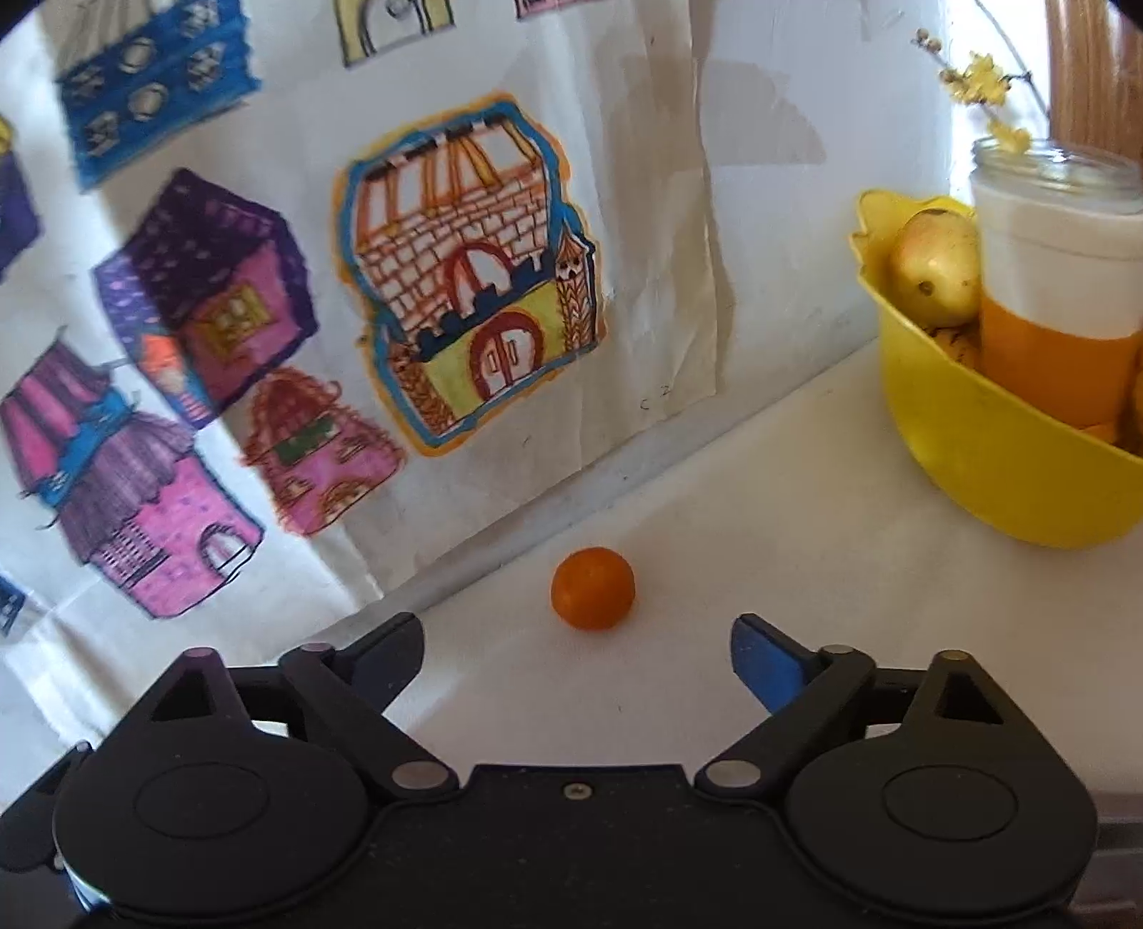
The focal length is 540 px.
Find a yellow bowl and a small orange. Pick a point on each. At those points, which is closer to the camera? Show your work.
Yellow bowl: at (986, 456), depth: about 16.0 cm
Small orange: at (594, 589), depth: about 20.2 cm
Depths: 16.0 < 20.2
Closer: yellow bowl
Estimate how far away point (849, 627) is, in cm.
18.9
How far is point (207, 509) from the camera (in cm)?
15.1
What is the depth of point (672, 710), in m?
0.188
